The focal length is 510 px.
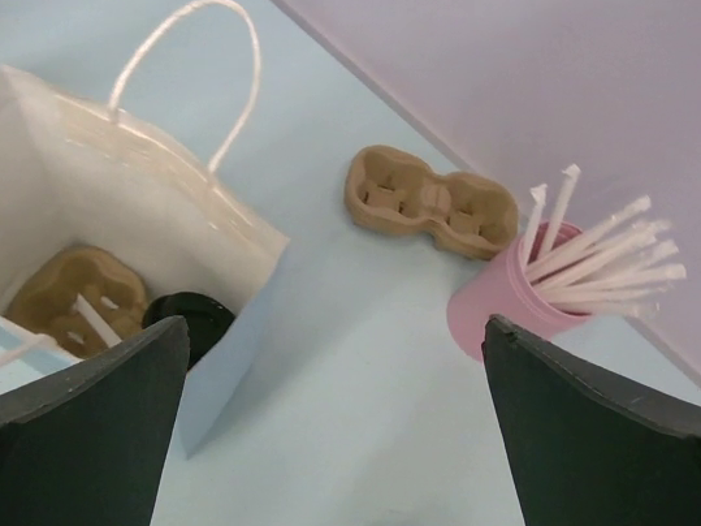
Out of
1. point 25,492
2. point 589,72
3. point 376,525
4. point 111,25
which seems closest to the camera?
point 25,492

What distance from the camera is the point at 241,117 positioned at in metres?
0.66

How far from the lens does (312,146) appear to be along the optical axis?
0.67m

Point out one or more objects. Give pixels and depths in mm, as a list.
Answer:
- takeout coffee (210, 317): 425 mm
- brown carrier (70, 298): 491 mm

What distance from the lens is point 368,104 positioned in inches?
28.90

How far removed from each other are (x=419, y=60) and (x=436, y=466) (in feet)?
1.70

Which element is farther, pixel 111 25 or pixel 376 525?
pixel 111 25

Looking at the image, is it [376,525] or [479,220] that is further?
[479,220]

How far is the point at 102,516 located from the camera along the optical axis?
9.5 cm

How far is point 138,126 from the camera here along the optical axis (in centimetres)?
31.4

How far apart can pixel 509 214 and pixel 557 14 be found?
22.1 centimetres

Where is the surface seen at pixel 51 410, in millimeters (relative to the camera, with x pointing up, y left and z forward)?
(-24, 48, 79)

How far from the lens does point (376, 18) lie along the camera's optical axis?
0.71 meters

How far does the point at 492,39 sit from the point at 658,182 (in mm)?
253

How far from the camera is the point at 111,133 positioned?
323 mm

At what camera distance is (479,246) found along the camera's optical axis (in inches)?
23.17

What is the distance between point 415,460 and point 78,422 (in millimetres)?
483

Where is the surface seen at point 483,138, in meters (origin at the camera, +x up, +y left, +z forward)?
(0.171, -0.182, 0.706)
